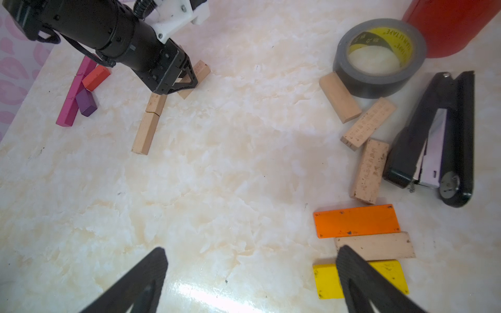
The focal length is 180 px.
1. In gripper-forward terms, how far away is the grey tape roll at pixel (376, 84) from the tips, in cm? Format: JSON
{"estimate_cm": 18.8}
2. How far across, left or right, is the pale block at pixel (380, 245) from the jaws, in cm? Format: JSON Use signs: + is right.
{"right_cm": 14.7}
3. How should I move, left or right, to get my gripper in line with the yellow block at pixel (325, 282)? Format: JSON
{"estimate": "right"}
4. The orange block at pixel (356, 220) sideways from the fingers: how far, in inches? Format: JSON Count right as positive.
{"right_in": 5.0}
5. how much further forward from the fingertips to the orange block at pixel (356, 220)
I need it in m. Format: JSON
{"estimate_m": 0.094}
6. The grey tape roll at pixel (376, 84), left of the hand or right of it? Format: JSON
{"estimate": "right"}
